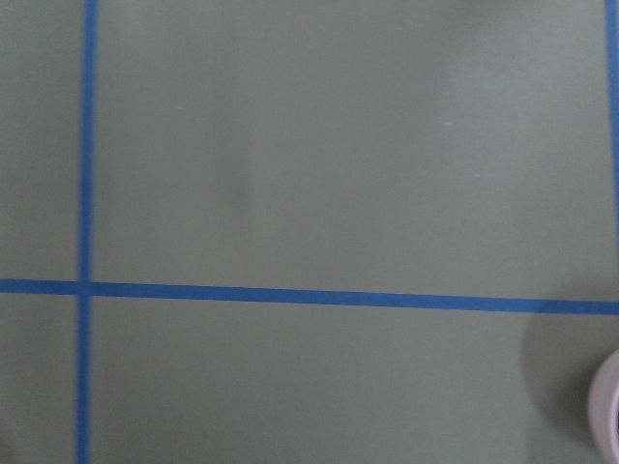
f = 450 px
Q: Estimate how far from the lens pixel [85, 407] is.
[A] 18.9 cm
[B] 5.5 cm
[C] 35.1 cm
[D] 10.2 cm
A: C
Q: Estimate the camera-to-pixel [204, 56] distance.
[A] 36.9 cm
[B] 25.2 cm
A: A
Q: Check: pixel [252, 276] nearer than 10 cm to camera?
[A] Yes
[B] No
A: B
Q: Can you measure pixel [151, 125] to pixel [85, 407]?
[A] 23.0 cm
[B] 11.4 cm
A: A
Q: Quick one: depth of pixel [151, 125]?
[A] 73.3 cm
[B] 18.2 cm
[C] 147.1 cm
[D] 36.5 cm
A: D
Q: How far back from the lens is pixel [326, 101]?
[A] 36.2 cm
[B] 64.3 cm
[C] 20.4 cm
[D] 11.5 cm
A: A
